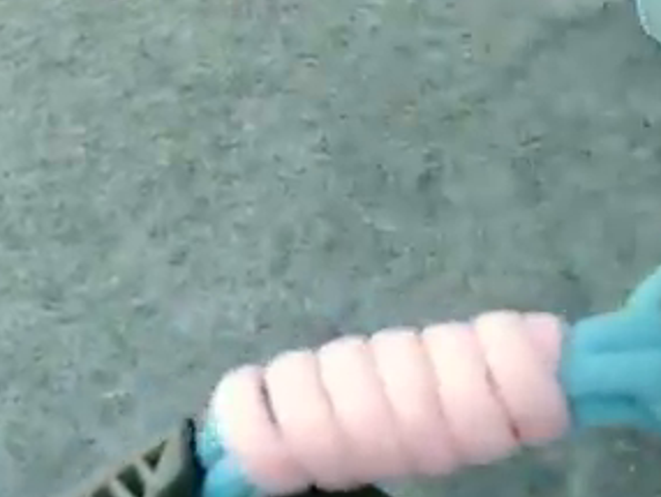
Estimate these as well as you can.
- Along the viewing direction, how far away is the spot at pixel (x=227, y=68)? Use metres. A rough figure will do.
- 0.26 m
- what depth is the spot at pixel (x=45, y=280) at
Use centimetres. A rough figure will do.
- 23 cm
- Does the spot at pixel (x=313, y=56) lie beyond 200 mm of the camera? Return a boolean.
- True
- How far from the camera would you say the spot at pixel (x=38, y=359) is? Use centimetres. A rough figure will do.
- 22 cm
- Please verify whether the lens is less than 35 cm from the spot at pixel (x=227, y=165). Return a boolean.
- True
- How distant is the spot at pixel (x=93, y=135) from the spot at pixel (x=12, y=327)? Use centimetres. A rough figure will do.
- 5 cm
